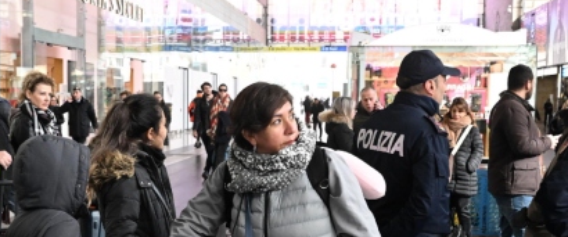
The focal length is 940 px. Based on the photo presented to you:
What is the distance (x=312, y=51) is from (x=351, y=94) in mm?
10082

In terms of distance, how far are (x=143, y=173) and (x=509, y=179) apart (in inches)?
133

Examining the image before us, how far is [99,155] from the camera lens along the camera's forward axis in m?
3.62

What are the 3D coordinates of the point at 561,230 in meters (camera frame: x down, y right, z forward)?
(0.39, 0.97, 3.33)

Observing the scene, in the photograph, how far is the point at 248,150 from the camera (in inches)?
114

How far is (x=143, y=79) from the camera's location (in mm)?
28173

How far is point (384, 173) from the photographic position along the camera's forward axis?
3.69 meters

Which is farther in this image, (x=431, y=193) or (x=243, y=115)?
(x=431, y=193)

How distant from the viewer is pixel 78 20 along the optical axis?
21.8m

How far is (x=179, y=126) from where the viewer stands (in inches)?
1229

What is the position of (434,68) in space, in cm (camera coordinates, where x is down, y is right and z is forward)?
(-20, 61, 389)

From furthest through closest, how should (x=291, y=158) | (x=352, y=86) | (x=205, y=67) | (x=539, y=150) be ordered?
(x=205, y=67), (x=352, y=86), (x=539, y=150), (x=291, y=158)

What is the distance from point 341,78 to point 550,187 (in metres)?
25.8

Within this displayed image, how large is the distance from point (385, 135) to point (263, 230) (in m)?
1.06

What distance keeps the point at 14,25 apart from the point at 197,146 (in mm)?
6053

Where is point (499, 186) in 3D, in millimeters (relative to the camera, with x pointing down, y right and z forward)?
(453, 1426, 6333)

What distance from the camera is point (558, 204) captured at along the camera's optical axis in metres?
3.25

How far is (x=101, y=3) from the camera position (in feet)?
78.0

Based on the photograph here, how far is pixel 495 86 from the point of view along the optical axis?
1553 cm

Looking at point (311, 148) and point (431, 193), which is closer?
point (311, 148)

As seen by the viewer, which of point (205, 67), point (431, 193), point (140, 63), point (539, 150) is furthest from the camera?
point (205, 67)

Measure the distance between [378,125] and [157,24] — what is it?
27.2 meters

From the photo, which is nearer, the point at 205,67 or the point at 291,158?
the point at 291,158
